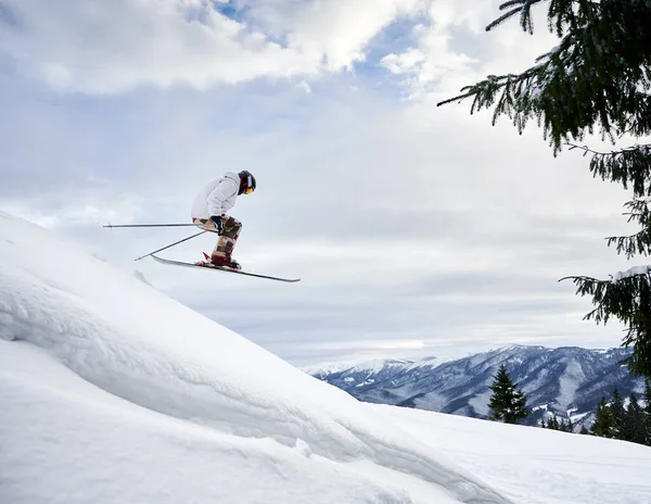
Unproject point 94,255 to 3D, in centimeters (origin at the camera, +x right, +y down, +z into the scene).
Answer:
(-355, 6, 639)

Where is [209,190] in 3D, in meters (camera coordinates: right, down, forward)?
(-2.78, -1.48, 10.00)

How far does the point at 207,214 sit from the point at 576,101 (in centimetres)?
787

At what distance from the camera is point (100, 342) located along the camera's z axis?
3445 mm

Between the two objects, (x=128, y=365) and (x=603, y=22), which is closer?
(x=128, y=365)

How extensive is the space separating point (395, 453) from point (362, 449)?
1.79 feet

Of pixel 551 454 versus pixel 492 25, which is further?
pixel 551 454

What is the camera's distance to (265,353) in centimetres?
602

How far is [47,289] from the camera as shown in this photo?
3639mm

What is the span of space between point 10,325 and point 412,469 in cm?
423

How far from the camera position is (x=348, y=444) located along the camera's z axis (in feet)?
14.1

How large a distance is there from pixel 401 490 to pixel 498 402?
42.5 m

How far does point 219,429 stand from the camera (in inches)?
140

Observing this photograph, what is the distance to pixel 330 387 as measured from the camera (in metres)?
6.61

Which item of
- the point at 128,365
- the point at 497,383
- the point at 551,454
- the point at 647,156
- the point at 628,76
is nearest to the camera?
the point at 128,365

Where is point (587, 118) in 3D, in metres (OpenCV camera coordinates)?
(3.48, -1.76, 5.51)

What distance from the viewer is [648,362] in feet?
22.4

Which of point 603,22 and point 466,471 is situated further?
point 466,471

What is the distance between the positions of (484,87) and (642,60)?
173 cm

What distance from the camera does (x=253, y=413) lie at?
3855 millimetres

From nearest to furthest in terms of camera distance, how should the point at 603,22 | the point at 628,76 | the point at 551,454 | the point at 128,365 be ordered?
1. the point at 128,365
2. the point at 603,22
3. the point at 628,76
4. the point at 551,454

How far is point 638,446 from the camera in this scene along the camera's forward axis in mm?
11641

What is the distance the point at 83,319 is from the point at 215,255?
6.74 m
